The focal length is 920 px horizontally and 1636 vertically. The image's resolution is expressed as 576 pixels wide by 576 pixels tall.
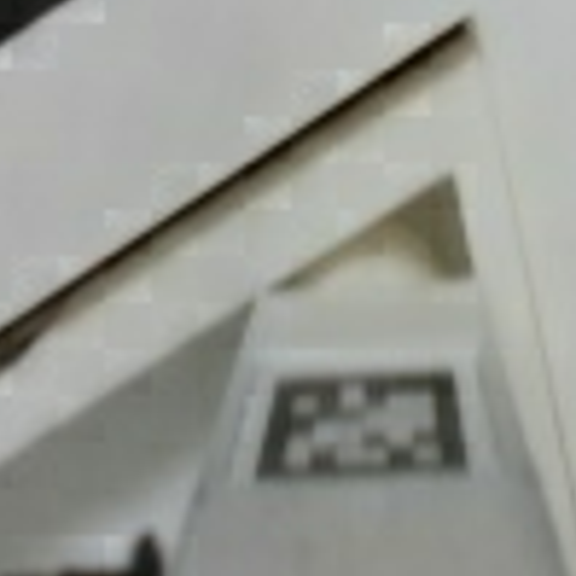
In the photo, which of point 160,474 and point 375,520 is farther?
point 160,474

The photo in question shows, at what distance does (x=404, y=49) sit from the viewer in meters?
0.122

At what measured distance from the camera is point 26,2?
15.5 cm

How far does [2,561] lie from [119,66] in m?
0.063

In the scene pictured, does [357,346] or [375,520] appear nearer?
[375,520]

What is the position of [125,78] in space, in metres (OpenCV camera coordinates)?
(-0.022, -0.016, 0.126)

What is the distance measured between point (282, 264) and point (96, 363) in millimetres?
27

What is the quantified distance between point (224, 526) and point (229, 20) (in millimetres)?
54

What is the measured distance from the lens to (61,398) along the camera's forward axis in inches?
5.19

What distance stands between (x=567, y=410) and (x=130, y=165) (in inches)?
2.47

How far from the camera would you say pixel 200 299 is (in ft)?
0.422

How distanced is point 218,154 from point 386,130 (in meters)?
0.023

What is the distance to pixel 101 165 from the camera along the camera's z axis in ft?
0.418

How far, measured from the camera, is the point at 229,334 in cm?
15.5

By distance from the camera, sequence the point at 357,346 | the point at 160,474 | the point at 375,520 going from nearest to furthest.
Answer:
1. the point at 375,520
2. the point at 357,346
3. the point at 160,474

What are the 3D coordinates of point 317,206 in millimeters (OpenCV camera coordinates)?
(4, -6, 125)

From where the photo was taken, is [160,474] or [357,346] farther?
[160,474]

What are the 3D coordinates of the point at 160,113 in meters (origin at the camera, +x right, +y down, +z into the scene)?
(-0.017, -0.013, 0.126)

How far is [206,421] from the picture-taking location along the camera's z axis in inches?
6.21

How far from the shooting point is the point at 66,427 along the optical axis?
6.29 inches

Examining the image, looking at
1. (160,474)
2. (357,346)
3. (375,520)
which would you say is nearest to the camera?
(375,520)

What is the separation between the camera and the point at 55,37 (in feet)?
0.413
